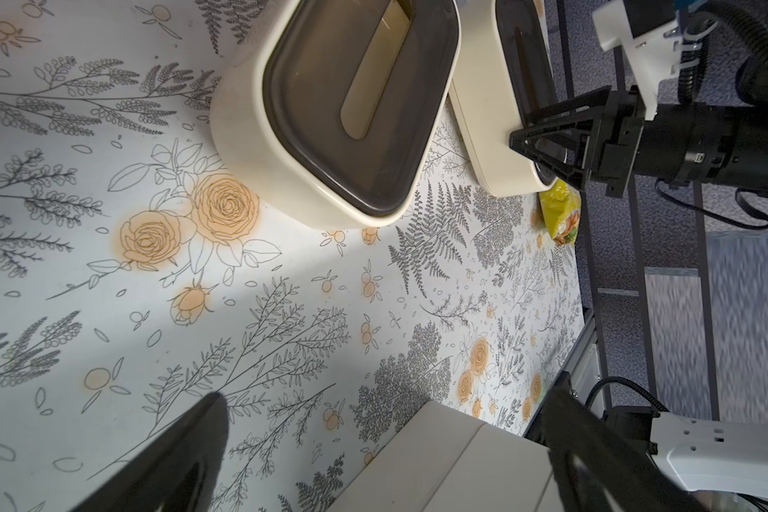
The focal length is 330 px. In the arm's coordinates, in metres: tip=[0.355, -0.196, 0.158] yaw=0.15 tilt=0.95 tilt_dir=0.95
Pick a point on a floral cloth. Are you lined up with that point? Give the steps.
Floral cloth: at (117, 289)
Where the gripper would land if it went straight down: (219, 339)
Error right in the image ≈ -0.049 m
Error up in the image ≈ 0.029 m
Image right, in the arm's axes = (cos(yaw), sin(yaw)) = (cos(0.15), sin(0.15)) = (0.989, 0.149)
Image up, in the arm's axes = (-sin(yaw), cos(yaw)) = (-0.149, 0.989)
Move = error right · image right + error up · image up = -0.049 · (0.989, 0.149) + 0.029 · (-0.149, 0.989) = (-0.053, 0.021) m
Target = tip + move = (0.355, -0.196) + (-0.053, 0.021) = (0.302, -0.175) m
Length of the move = √((-0.053)² + 0.021²) = 0.057 m
Lined up (within 0.02 m)? 0.057 ≥ 0.02, so no
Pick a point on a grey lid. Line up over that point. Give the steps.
Grey lid: at (378, 2)
Where the gripper would land if it went straight down: (219, 339)
Error right in the image ≈ 0.055 m
Error up in the image ≈ 0.193 m
Image right, in the arm's axes = (cos(yaw), sin(yaw)) = (cos(0.15), sin(0.15)) = (0.989, 0.149)
Image up, in the arm's axes = (-sin(yaw), cos(yaw)) = (-0.149, 0.989)
Move = error right · image right + error up · image up = 0.055 · (0.989, 0.149) + 0.193 · (-0.149, 0.989) = (0.026, 0.199) m
Target = tip + move = (0.355, -0.196) + (0.026, 0.199) = (0.381, 0.003) m
Length of the move = √(0.026² + 0.199²) = 0.201 m
Lined up to begin with (within 0.02 m)? 0.201 ≥ 0.02, so no
